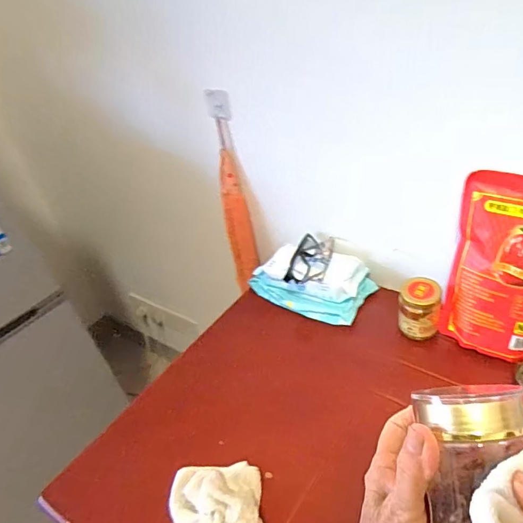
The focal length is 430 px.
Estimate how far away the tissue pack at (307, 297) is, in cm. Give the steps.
Endpoints: (257, 267), (365, 298)
True size ≈ 21.4 cm
Apparent size = √((365 − 257)² + (298 − 267)²) = 112 px
Depth = focal length × true size / apparent size = 430 × 21.4 / 112 = 82.2 cm
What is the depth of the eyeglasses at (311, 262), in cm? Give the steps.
Endpoints: (310, 233), (290, 283)
True size ≈ 10.0 cm
Apparent size = √((310 − 290)² + (283 − 233)²) = 54 px
Depth = focal length × true size / apparent size = 430 × 10.0 / 54 = 79.6 cm
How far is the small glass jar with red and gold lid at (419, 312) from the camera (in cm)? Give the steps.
Endpoints: (419, 277), (419, 340)
True size ≈ 10.5 cm
Apparent size = 340 − 277 = 63 px
Depth = focal length × true size / apparent size = 430 × 10.5 / 63 = 71.7 cm
